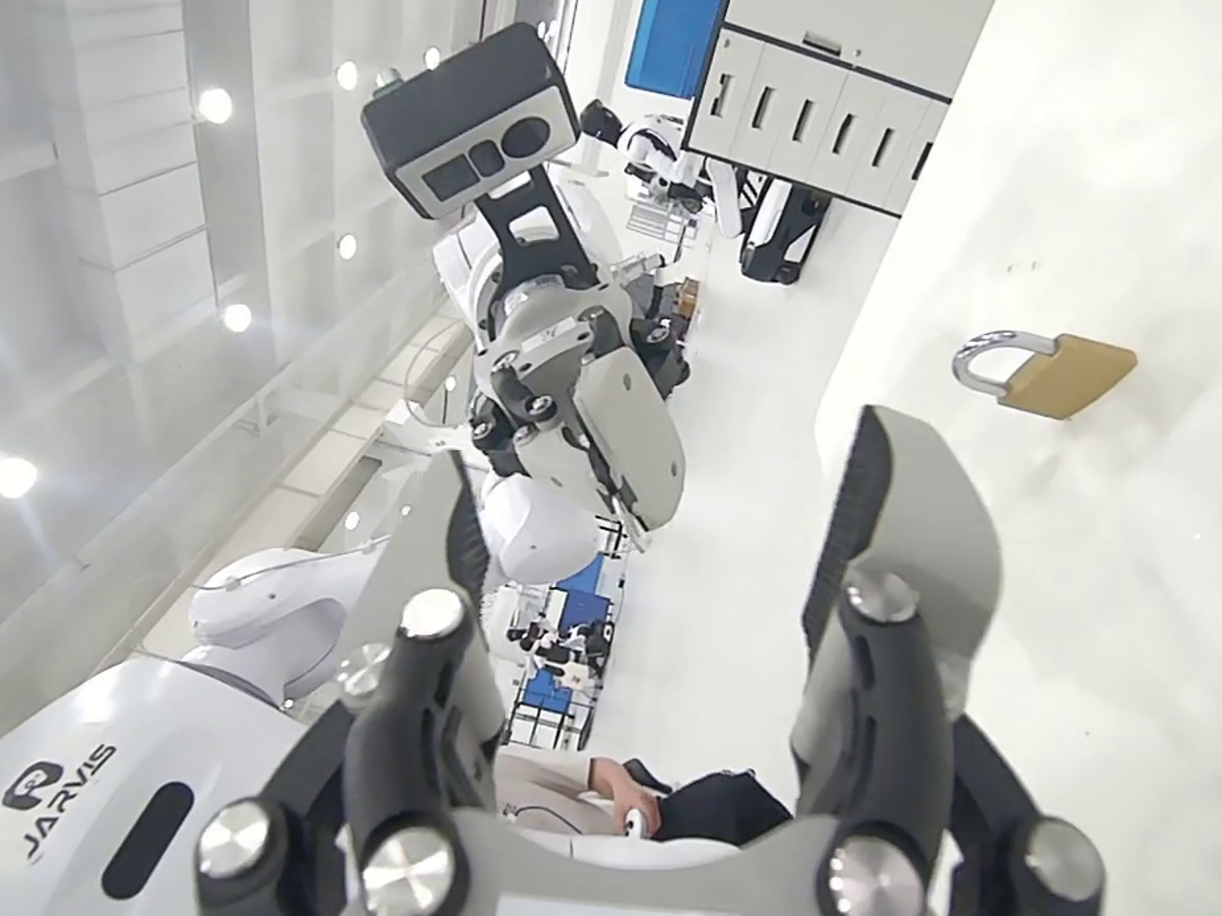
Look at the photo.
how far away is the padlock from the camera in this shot 25.4 cm
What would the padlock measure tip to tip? 6.4 cm
